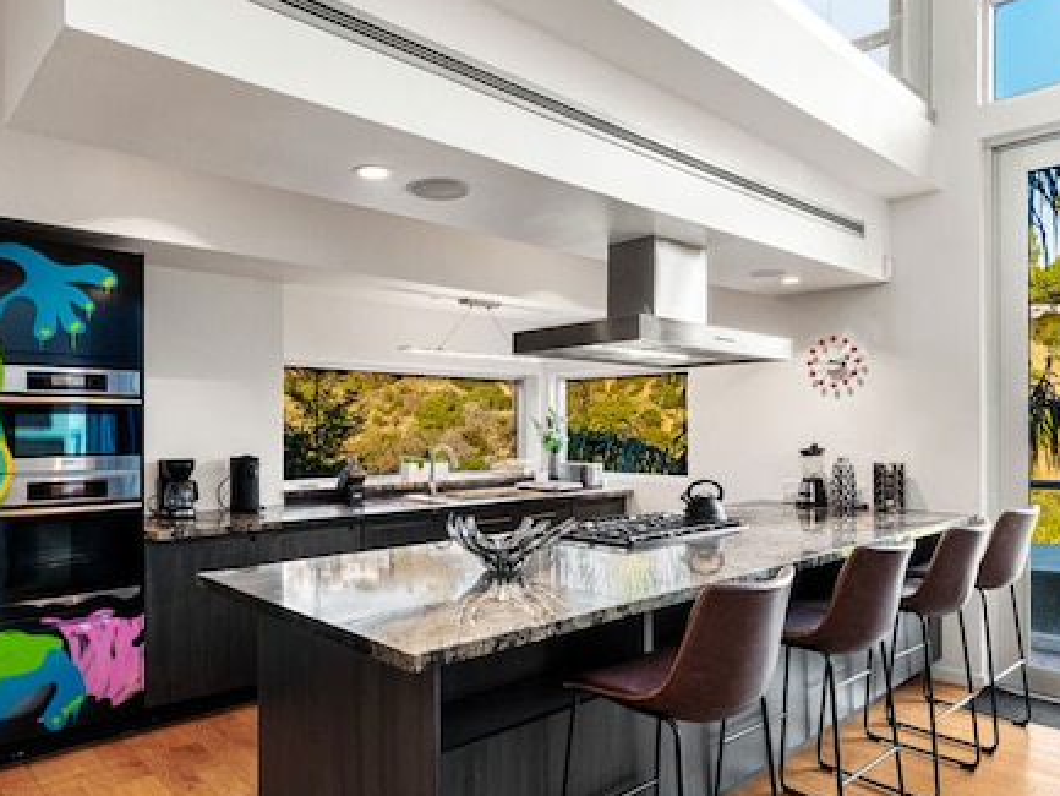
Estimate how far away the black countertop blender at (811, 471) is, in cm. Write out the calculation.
Endpoints: (810, 443), (814, 508)
True span ≈ 38.8 cm
Span in the image = √((814 - 810)² + (508 - 443)²) = 65 px
Focal length ≈ 790 px
Distance = focal length × true span / span in the image = 790 × 38.8 / 65 = 471.6 cm
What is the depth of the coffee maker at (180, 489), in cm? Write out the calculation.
Endpoints: (178, 458), (177, 519)
True span ≈ 31.8 cm
Span in the image = √((178 - 177)² + (519 - 458)²) = 61 px
Distance = focal length × true span / span in the image = 790 × 31.8 / 61 = 411.8 cm
